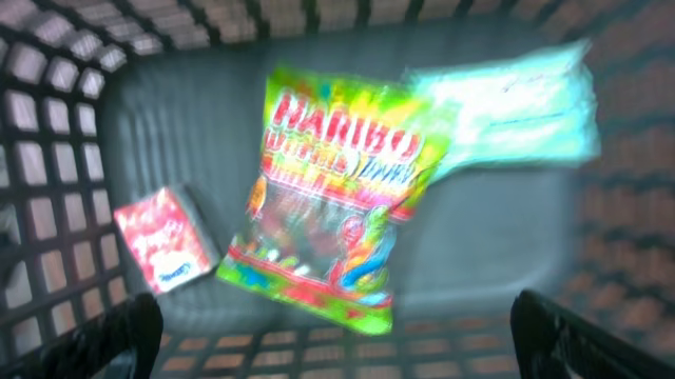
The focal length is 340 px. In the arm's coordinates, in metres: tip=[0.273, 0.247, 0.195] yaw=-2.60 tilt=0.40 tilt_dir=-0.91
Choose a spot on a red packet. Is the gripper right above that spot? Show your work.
Red packet: at (172, 247)
Where the gripper would land: (347, 222)
Error right in the image: about -0.130 m
Error up in the image: about -0.021 m
Image right, in the arm's axes = (cos(yaw), sin(yaw)) = (cos(-2.60), sin(-2.60)) = (-0.857, -0.516)
Image up, in the arm's axes = (-sin(yaw), cos(yaw)) = (0.516, -0.857)
Move = error right * image right + error up * image up = -0.130 * (-0.857, -0.516) + (-0.021) * (0.516, -0.857) = (0.101, 0.085) m
Target = tip + move = (0.273, 0.247) + (0.101, 0.085) = (0.374, 0.332) m
Distance to move = sqrt(0.101^2 + 0.085^2) = 0.132 m
Lined up (within 0.02 m)? 0.132 >= 0.02, so no
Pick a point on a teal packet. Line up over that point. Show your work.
Teal packet: at (523, 96)
Where the gripper would land: (347, 222)
Error right in the image: about 0.124 m
Error up in the image: about 0.092 m
Image right, in the arm's axes = (cos(yaw), sin(yaw)) = (cos(-2.60), sin(-2.60)) = (-0.857, -0.516)
Image up, in the arm's axes = (-sin(yaw), cos(yaw)) = (0.516, -0.857)
Move = error right * image right + error up * image up = 0.124 * (-0.857, -0.516) + 0.092 * (0.516, -0.857) = (-0.059, -0.143) m
Target = tip + move = (0.273, 0.247) + (-0.059, -0.143) = (0.214, 0.104) m
Distance to move = sqrt((-0.059)^2 + (-0.143)^2) = 0.155 m
Lined up to begin with (within 0.02 m)? 0.155 >= 0.02, so no
